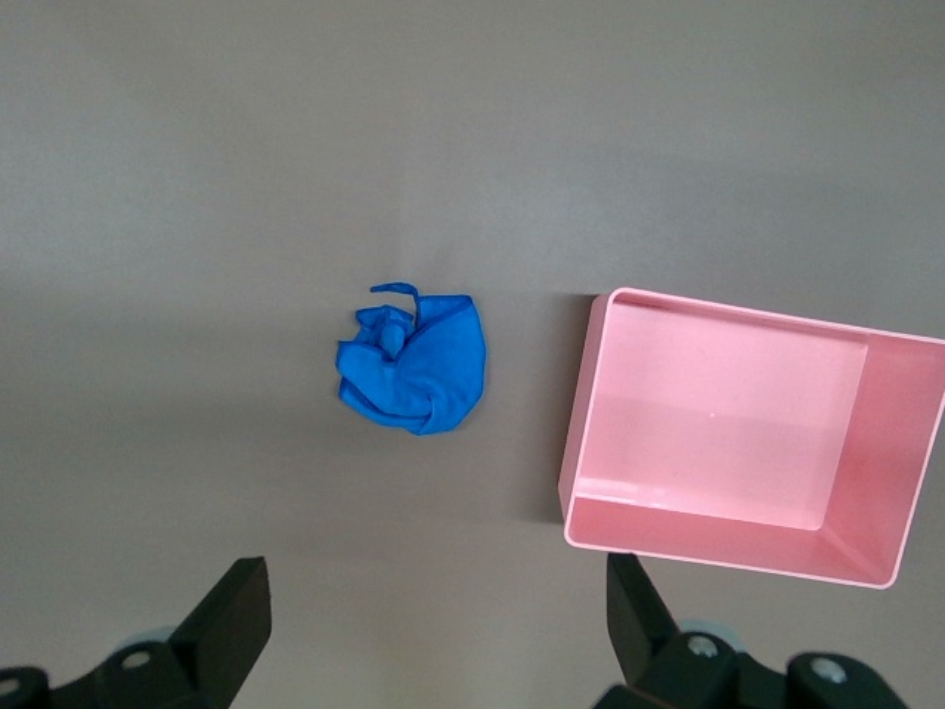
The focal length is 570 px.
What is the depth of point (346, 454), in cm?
61.9
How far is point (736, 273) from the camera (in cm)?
59.4
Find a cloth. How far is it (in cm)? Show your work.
Pixel: (411, 370)
Edges: (338, 345), (483, 373)
Span in the image = √((483 − 338)² + (373 − 345)²) = 148 px
True span ≈ 15.2 cm
Depth = focal length × true span ÷ span in the image = 570 × 15.2 ÷ 148 = 58.5 cm
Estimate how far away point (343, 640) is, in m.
0.651
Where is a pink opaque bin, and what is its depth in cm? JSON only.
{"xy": [746, 439], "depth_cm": 61.8}
